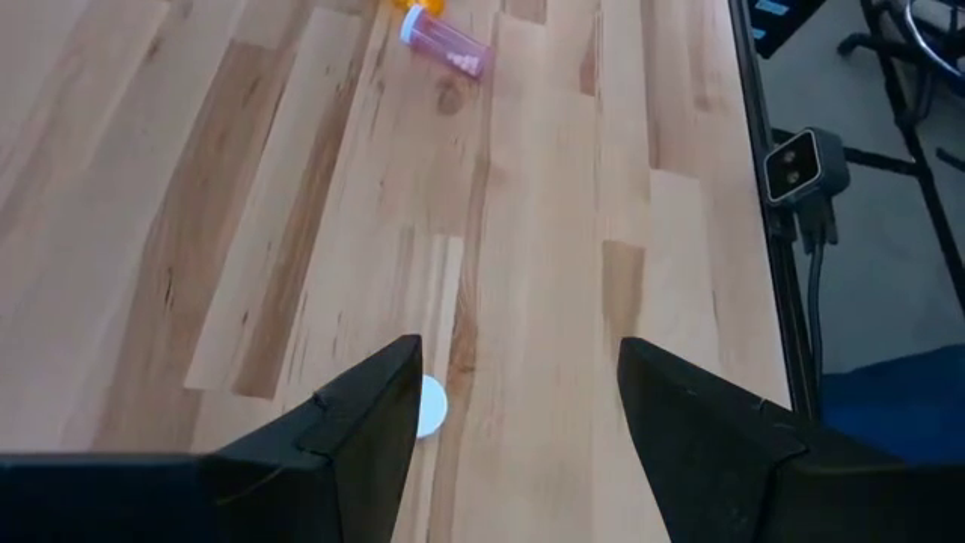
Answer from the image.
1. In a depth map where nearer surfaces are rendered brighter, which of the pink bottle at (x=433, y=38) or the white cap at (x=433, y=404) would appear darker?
the pink bottle
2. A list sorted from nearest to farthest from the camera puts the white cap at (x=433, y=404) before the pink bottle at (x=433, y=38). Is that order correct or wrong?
correct
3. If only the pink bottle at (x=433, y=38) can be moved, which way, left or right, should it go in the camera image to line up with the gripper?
right
